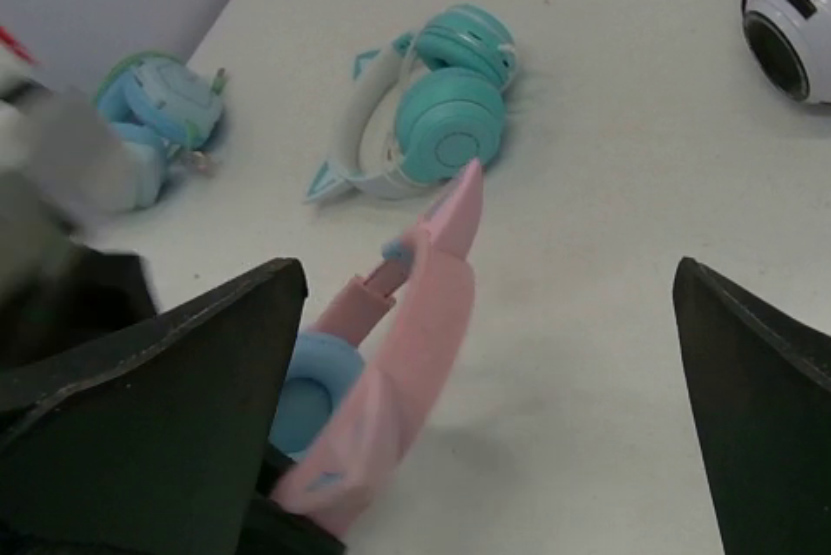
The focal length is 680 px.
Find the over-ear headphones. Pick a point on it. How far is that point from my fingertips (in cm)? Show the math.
Where the fingertips would meet: pixel (486, 279), depth ≈ 14.9 cm
Over-ear headphones: pixel (451, 115), depth ≈ 49.2 cm
Forward = object depth − fingertip depth = 49.2 − 14.9 = 34.3 cm
Right of the fingertips ≈ -4.0 cm
Down from the fingertips ≈ -8.0 cm
Distance = √(forward² + right² + down²) = √(34.3² + (-4.0)² + (-8.0)²) = 35.4 cm
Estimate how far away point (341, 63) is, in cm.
71.3
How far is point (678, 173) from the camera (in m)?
0.47
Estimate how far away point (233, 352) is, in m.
0.12
